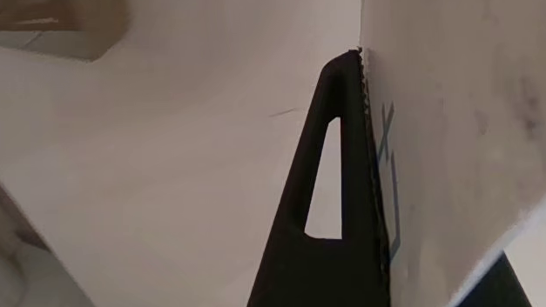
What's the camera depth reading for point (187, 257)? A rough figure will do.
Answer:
34 cm
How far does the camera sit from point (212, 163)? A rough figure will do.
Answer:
24 cm
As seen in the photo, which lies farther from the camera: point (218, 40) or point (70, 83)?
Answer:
point (70, 83)
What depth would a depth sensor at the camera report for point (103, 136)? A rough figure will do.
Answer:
24 cm
